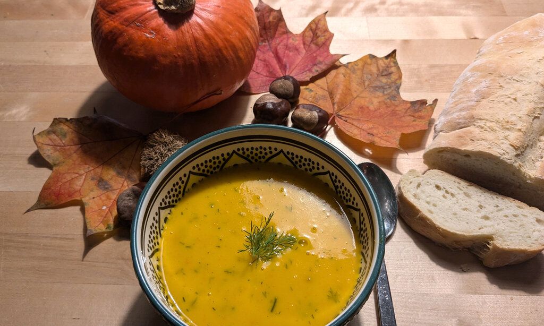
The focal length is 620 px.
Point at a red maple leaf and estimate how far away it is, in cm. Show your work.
Pixel: (368, 100)
Opposite edges: (313, 80), (427, 121)
Size in the image = √((427 − 313)² + (121 − 80)²) = 121 px
Real size ≈ 10.0 cm
Distance from the camera = focal length × real size ÷ size in the image = 620 × 10.0 ÷ 121 = 51.2 cm
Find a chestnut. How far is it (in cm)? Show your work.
Pixel: (271, 110)
Opposite edges: (253, 108), (290, 110)
Size in the image = √((290 − 253)² + (110 − 108)²) = 37 px
Real size ≈ 2.9 cm
Distance from the camera = focal length × real size ÷ size in the image = 620 × 2.9 ÷ 37 = 48.6 cm
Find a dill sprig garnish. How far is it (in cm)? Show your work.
Pixel: (266, 240)
Opposite edges: (244, 243), (296, 238)
Size in the image = √((296 − 244)² + (243 − 238)²) = 52 px
Real size ≈ 3.3 cm
Distance from the camera = focal length × real size ÷ size in the image = 620 × 3.3 ÷ 52 = 39.3 cm
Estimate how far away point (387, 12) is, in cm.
59.8
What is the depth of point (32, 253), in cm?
44.8
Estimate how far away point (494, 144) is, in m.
0.455
